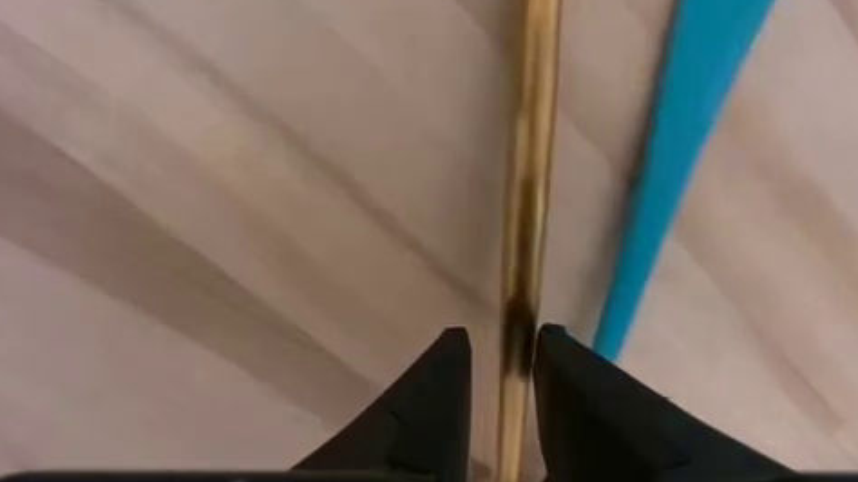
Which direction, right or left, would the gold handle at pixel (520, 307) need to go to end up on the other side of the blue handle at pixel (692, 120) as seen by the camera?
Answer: right
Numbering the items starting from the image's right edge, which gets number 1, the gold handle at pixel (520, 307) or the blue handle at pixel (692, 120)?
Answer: the blue handle
